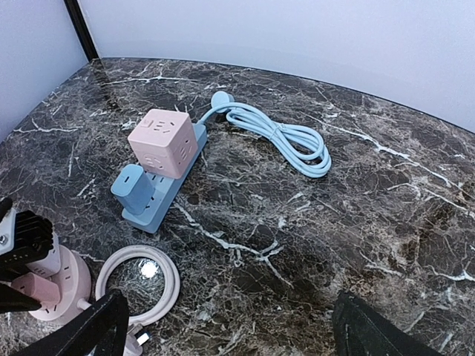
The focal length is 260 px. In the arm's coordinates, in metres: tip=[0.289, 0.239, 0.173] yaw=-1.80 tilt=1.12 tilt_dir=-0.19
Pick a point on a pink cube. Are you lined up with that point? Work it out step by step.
Pink cube: pixel (162, 141)
Going straight down, the gripper lands at: (245, 333)
Offset right in the image ~ -0.083 m
Offset up in the image ~ 0.183 m
Image right, in the arm's axes = (cos(yaw), sin(yaw)) = (cos(-1.80), sin(-1.80)) = (-0.227, -0.974)
Image up, in the arm's axes = (-sin(yaw), cos(yaw)) = (0.974, -0.227)
Move = offset right * image right + offset up * image up = -0.083 * (-0.227, -0.974) + 0.183 * (0.974, -0.227) = (0.197, 0.039) m
Goal = tip + move = (0.289, 0.239) + (0.197, 0.039) = (0.486, 0.278) m
Distance to move = sqrt(0.197**2 + 0.039**2) = 0.201 m
Lined up (within 0.02 m)? 0.201 >= 0.02, so no
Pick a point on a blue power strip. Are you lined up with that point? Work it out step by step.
Blue power strip: pixel (144, 211)
Going straight down, the gripper lands at: (245, 333)
Offset right in the image ~ -0.115 m
Offset up in the image ~ 0.130 m
Image right, in the arm's axes = (cos(yaw), sin(yaw)) = (cos(-1.80), sin(-1.80)) = (-0.227, -0.974)
Image up, in the arm's axes = (-sin(yaw), cos(yaw)) = (0.974, -0.227)
Move = offset right * image right + offset up * image up = -0.115 * (-0.227, -0.974) + 0.130 * (0.974, -0.227) = (0.153, 0.082) m
Goal = tip + move = (0.289, 0.239) + (0.153, 0.082) = (0.442, 0.321) m
Distance to move = sqrt(0.153**2 + 0.082**2) = 0.174 m
Lined up (within 0.02 m)? 0.174 >= 0.02, so no
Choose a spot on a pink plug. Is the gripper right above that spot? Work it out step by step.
Pink plug: pixel (33, 285)
Going straight down, the gripper lands at: (245, 333)
Offset right in the image ~ -0.206 m
Offset up in the image ~ 0.013 m
Image right, in the arm's axes = (cos(yaw), sin(yaw)) = (cos(-1.80), sin(-1.80)) = (-0.227, -0.974)
Image up, in the arm's axes = (-sin(yaw), cos(yaw)) = (0.974, -0.227)
Move = offset right * image right + offset up * image up = -0.206 * (-0.227, -0.974) + 0.013 * (0.974, -0.227) = (0.059, 0.198) m
Goal = tip + move = (0.289, 0.239) + (0.059, 0.198) = (0.348, 0.437) m
Distance to move = sqrt(0.059**2 + 0.198**2) = 0.207 m
Lined up (within 0.02 m)? 0.207 >= 0.02, so no
